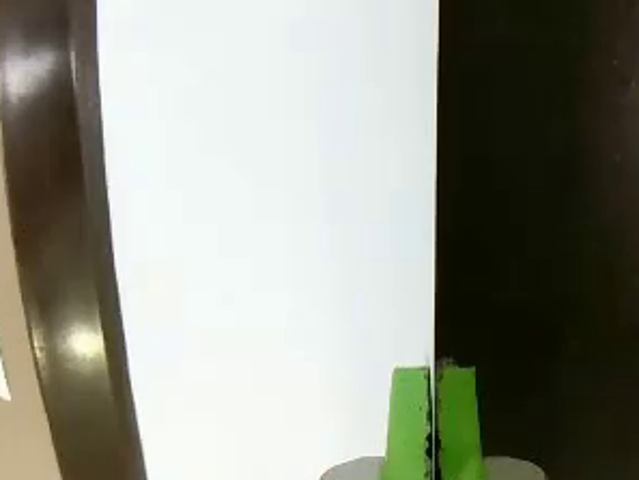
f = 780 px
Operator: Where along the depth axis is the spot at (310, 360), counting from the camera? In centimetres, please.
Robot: 22.6 centimetres
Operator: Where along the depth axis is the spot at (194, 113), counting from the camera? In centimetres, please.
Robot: 23.4 centimetres
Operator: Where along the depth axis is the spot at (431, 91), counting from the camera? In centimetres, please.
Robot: 17.5 centimetres
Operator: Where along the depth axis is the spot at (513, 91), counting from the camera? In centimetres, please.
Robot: 16.1 centimetres
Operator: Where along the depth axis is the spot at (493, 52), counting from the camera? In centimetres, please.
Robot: 16.1 centimetres
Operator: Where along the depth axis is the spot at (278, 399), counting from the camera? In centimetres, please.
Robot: 24.2 centimetres
